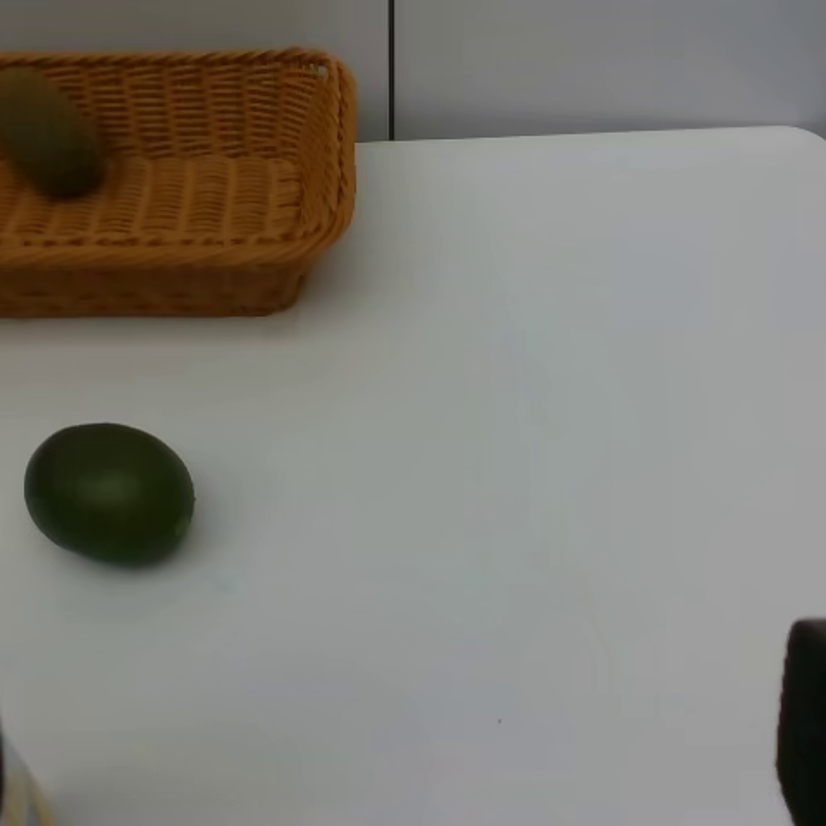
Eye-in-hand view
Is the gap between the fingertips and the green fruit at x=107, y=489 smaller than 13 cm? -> nope
